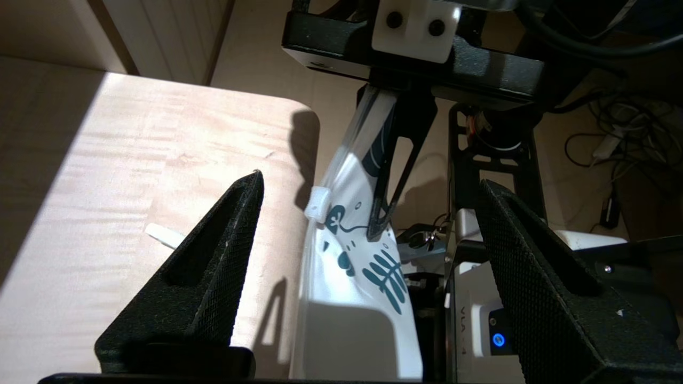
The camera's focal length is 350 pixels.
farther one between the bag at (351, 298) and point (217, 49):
point (217, 49)
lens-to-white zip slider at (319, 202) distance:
13 centimeters
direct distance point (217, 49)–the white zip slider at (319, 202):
135 centimeters
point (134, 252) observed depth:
27 centimeters
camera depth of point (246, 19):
137 centimeters
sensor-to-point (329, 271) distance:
13 centimeters
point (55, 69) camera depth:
33 centimeters
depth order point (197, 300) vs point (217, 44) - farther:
point (217, 44)
